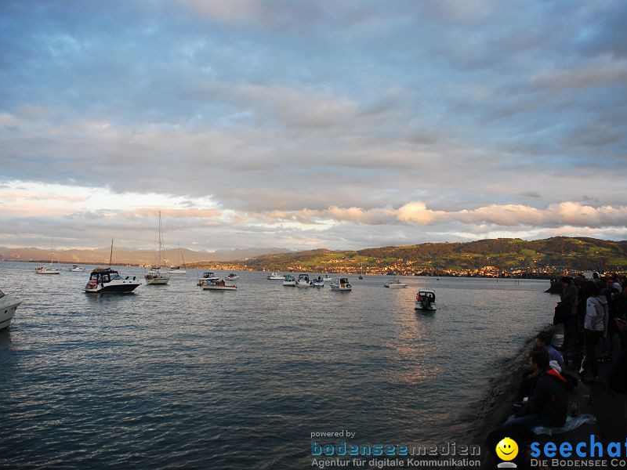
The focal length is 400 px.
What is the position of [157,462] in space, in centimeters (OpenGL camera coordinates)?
(-398, -586, -1026)

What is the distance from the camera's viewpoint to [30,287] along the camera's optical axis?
7832 cm

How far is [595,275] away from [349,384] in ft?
63.5

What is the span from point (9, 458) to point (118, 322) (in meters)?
28.2

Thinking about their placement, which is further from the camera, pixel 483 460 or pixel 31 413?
pixel 31 413

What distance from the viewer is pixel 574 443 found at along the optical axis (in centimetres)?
778

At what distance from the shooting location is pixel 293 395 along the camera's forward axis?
15491 mm

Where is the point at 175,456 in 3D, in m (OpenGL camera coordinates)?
(-3.66, -5.89, -10.59)

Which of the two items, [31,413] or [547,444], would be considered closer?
[547,444]

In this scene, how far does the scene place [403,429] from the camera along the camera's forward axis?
12.5 metres

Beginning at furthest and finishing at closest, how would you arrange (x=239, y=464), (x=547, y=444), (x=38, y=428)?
(x=38, y=428) > (x=239, y=464) > (x=547, y=444)

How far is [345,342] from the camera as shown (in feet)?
89.9

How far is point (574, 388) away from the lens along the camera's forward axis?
1116 cm

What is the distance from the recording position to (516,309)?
61497 mm

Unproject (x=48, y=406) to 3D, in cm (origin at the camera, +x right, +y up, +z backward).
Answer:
(-937, -613, -1431)

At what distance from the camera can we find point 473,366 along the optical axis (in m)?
21.6

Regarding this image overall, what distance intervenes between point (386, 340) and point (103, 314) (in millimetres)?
30233

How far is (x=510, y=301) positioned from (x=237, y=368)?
2904 inches

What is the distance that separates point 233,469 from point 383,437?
181 inches

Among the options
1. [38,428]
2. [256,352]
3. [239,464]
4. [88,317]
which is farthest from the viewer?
[88,317]

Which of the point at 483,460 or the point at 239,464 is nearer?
the point at 483,460

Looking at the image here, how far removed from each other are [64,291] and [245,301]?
1422 inches

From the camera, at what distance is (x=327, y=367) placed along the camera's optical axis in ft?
65.7
